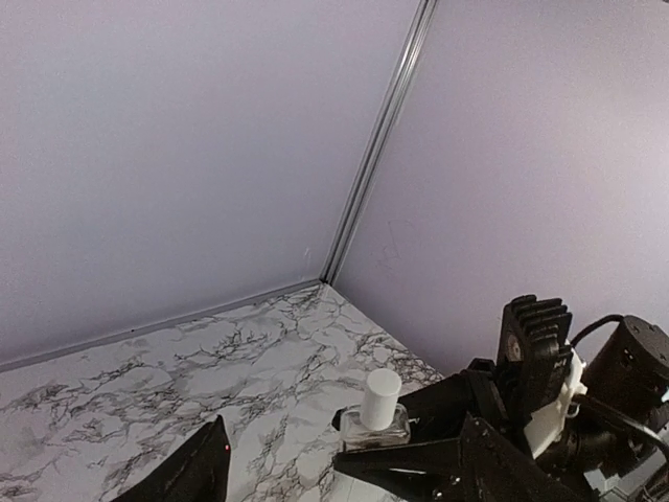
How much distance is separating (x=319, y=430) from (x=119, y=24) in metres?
0.668

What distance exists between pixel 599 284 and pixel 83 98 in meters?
0.898

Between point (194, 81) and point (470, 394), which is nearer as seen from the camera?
point (470, 394)

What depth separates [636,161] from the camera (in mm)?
472

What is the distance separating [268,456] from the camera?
1.515 ft

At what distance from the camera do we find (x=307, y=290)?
0.883 metres

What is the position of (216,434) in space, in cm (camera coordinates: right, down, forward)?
(-3.5, 4.9, 8.6)

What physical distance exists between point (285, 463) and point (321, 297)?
1.520ft

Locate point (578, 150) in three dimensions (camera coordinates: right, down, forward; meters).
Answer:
(0.450, -0.205, 0.545)

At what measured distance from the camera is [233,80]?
496 millimetres

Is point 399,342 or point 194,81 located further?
point 399,342

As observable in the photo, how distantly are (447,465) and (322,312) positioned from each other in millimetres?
679

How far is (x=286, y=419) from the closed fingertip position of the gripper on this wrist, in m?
0.495

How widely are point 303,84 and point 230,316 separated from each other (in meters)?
0.483

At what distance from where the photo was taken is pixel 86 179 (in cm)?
40.4

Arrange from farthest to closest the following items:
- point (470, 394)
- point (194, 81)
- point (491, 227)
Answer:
point (491, 227), point (194, 81), point (470, 394)

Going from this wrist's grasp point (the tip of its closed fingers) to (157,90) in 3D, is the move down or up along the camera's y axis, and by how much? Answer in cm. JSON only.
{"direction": "up", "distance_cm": 29.1}

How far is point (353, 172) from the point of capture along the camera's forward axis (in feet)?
2.774

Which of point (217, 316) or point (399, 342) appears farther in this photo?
point (399, 342)

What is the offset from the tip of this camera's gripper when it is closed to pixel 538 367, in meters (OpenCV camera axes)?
(0.078, -0.009, 0.029)

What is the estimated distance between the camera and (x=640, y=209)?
0.482 meters

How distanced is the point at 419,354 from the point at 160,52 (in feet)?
2.710

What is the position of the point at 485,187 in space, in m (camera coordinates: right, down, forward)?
(0.300, -0.146, 0.684)

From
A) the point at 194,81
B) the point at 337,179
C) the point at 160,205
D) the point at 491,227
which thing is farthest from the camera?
the point at 337,179

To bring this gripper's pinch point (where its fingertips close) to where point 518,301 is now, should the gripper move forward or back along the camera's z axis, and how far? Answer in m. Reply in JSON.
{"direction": "forward", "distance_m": 0.048}

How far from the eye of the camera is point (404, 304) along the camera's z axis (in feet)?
2.823

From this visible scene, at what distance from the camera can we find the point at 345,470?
6.40 inches
